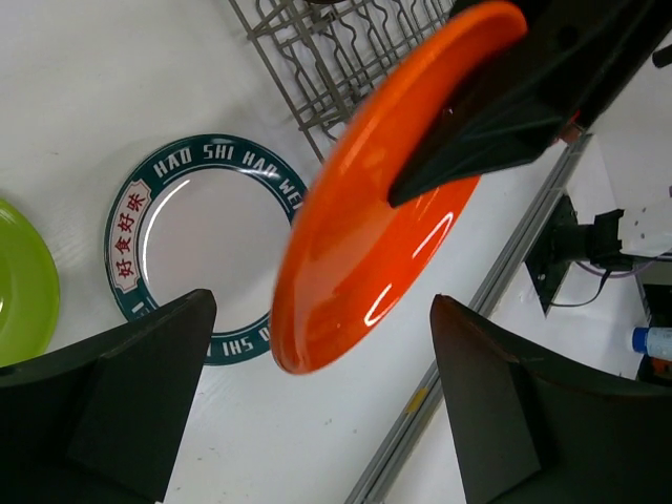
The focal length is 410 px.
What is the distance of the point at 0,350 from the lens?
0.246 metres

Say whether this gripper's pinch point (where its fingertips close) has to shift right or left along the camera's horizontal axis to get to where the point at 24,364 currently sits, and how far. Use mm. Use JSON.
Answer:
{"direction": "left", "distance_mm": 56}

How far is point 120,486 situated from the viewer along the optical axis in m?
0.089

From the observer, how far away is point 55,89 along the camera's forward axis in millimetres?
270

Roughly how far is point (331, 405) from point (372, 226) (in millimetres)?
295

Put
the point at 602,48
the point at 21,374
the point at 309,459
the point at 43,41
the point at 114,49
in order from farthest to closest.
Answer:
the point at 309,459 > the point at 114,49 > the point at 43,41 > the point at 602,48 > the point at 21,374

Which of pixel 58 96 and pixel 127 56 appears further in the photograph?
pixel 127 56

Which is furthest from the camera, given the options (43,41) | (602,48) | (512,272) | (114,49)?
(512,272)

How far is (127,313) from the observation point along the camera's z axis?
28.2 cm

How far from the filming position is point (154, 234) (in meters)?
0.300

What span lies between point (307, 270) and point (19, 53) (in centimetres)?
26.5

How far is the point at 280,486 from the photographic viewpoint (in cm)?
38.1

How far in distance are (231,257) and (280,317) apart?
0.226 meters

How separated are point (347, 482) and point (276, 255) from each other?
0.257 meters

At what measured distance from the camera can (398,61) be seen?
47.0cm

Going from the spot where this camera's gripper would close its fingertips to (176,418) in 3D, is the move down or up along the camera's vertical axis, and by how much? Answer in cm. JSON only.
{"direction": "down", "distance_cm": 3.0}

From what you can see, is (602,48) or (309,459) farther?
(309,459)

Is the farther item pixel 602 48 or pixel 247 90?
pixel 247 90

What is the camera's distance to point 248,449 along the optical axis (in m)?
0.360

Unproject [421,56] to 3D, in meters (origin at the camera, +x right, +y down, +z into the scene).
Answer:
(0.023, -0.053, 0.110)

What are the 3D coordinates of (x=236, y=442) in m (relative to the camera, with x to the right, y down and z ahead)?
(-0.085, 0.160, 0.352)

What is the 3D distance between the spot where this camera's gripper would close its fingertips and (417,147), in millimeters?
71

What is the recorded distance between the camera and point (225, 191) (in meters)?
0.333

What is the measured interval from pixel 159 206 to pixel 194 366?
200mm

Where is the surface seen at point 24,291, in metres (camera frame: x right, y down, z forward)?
(-0.193, 0.022, 0.252)

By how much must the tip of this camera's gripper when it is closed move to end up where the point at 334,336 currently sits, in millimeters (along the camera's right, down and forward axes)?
(5, 19, 33)

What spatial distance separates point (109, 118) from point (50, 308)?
0.136 metres
